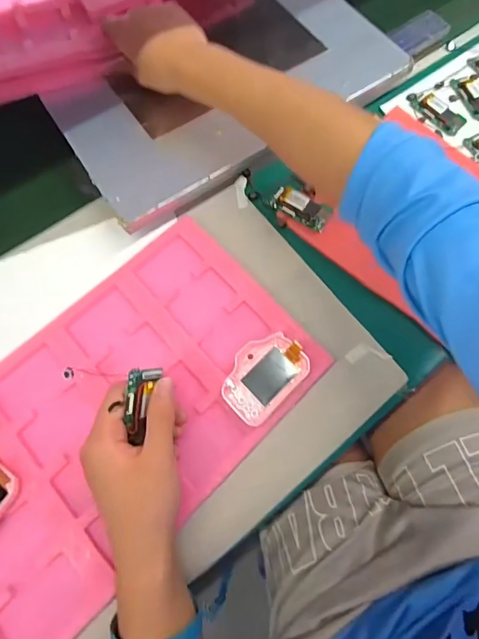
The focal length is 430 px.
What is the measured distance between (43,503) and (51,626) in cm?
8.9

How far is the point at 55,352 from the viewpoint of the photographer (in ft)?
1.492

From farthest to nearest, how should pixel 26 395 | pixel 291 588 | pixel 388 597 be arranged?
pixel 291 588 > pixel 388 597 > pixel 26 395

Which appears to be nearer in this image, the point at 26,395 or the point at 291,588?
the point at 26,395

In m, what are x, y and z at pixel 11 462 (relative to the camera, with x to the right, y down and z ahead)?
(-0.200, 0.121, 0.431)

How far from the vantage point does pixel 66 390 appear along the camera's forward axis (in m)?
0.448

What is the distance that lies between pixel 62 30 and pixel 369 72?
37.8 cm

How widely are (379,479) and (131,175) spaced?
1.725ft

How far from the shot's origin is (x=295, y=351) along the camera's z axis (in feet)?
1.405

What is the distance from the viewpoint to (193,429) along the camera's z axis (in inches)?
17.21

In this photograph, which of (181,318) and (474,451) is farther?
(474,451)

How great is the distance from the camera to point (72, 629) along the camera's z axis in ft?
1.321

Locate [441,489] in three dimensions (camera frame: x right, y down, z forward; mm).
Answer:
(254, 207, 554)

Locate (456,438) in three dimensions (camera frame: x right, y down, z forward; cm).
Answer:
(28.2, 15.0, 56.2)

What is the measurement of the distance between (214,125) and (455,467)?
51.6 centimetres

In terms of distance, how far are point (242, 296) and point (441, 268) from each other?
22.3 cm

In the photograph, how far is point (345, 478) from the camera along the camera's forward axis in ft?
1.998

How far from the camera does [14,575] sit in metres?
0.415

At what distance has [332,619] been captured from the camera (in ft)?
1.659

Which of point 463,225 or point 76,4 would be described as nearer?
point 463,225

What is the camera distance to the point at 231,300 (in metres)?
0.459

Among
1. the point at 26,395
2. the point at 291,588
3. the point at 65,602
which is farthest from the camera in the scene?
the point at 291,588

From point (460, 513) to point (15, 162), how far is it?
0.681 m
